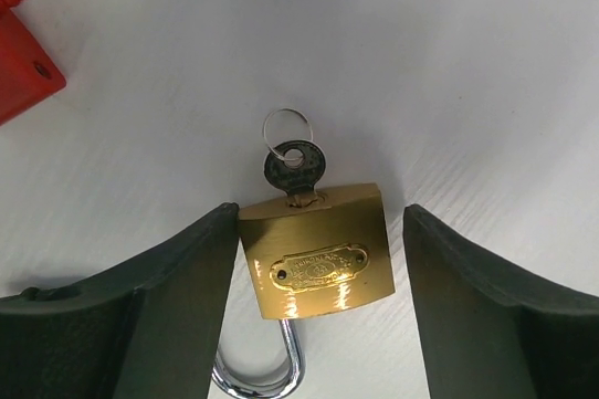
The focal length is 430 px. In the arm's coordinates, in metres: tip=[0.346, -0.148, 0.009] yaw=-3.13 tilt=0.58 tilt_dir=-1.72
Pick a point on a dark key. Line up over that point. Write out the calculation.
Dark key: pixel (294, 166)
Where the gripper would land: (318, 214)
Error right in the image: about -0.008 m
Error up in the image: about 0.019 m
Image right, in the arm's axes = (cos(yaw), sin(yaw)) = (cos(-3.13), sin(-3.13)) = (-1.000, -0.012)
Image up, in the arm's axes = (-sin(yaw), cos(yaw)) = (0.012, -1.000)
Move = error right * image right + error up * image up = -0.008 * (-1.000, -0.012) + 0.019 * (0.012, -1.000) = (0.008, -0.019) m
Goal = tip + move = (0.346, -0.148) + (0.008, -0.019) = (0.354, -0.167) m
Distance to move = sqrt(0.008^2 + (-0.019)^2) = 0.021 m
Already lined up (within 0.02 m)? 0.021 >= 0.02, so no
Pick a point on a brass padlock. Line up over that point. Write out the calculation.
Brass padlock: pixel (318, 265)
Where the gripper would land: (318, 214)
Error right in the image: about -0.001 m
Error up in the image: about -0.011 m
Image right, in the arm's axes = (cos(yaw), sin(yaw)) = (cos(-3.13), sin(-3.13)) = (-1.000, -0.012)
Image up, in the arm's axes = (-sin(yaw), cos(yaw)) = (0.012, -1.000)
Move = error right * image right + error up * image up = -0.001 * (-1.000, -0.012) + (-0.011) * (0.012, -1.000) = (0.001, 0.011) m
Goal = tip + move = (0.346, -0.148) + (0.001, 0.011) = (0.347, -0.137) m
Distance to move = sqrt(0.001^2 + 0.011^2) = 0.011 m
Already lined up (within 0.02 m)? 0.011 < 0.02, so yes
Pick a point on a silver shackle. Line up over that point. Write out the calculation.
Silver shackle: pixel (262, 377)
Where the gripper would land: (318, 214)
Error right in the image: about -0.023 m
Error up in the image: about -0.073 m
Image right, in the arm's axes = (cos(yaw), sin(yaw)) = (cos(-3.13), sin(-3.13)) = (-1.000, -0.012)
Image up, in the arm's axes = (-sin(yaw), cos(yaw)) = (0.012, -1.000)
Move = error right * image right + error up * image up = -0.023 * (-1.000, -0.012) + (-0.073) * (0.012, -1.000) = (0.022, 0.073) m
Goal = tip + move = (0.346, -0.148) + (0.022, 0.073) = (0.368, -0.075) m
Distance to move = sqrt(0.022^2 + 0.073^2) = 0.076 m
Already lined up (within 0.02 m)? 0.076 >= 0.02, so no
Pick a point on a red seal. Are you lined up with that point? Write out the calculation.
Red seal: pixel (7, 72)
Where the gripper would land: (318, 214)
Error right in the image: about -0.085 m
Error up in the image: about 0.051 m
Image right, in the arm's axes = (cos(yaw), sin(yaw)) = (cos(-3.13), sin(-3.13)) = (-1.000, -0.012)
Image up, in the arm's axes = (-sin(yaw), cos(yaw)) = (0.012, -1.000)
Move = error right * image right + error up * image up = -0.085 * (-1.000, -0.012) + 0.051 * (0.012, -1.000) = (0.086, -0.050) m
Goal = tip + move = (0.346, -0.148) + (0.086, -0.050) = (0.432, -0.198) m
Distance to move = sqrt(0.086^2 + (-0.050)^2) = 0.099 m
Lined up (within 0.02 m)? 0.099 >= 0.02, so no
